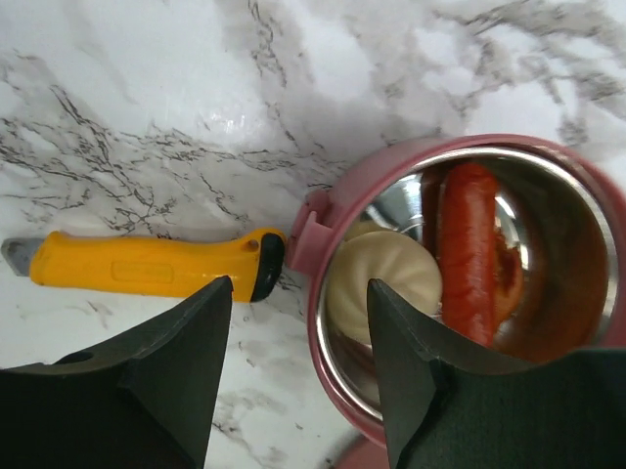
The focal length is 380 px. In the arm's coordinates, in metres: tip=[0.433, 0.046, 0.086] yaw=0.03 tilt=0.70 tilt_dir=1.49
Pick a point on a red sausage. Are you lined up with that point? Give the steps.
Red sausage: at (468, 205)
Spot straight below the gripper: (298, 285)
Offset right in the picture ≈ 0.082 m
Offset up in the picture ≈ 0.029 m
Picture right, in the arm's axes = (cos(yaw), sin(yaw)) = (cos(0.03), sin(0.03)) = (1.000, 0.030)
Picture up, in the arm's axes = (-sin(yaw), cos(yaw)) = (-0.030, 1.000)
Move = offset right × picture right + offset up × picture up = 0.082 × (1.000, 0.030) + 0.029 × (-0.030, 1.000) = (0.081, 0.031) m
Target = tip + move = (0.433, 0.046) + (0.081, 0.031) = (0.514, 0.077) m
Length of the move = √(0.081² + 0.031²) = 0.087 m
Lined up (within 0.02 m)? 0.087 ≥ 0.02, so no
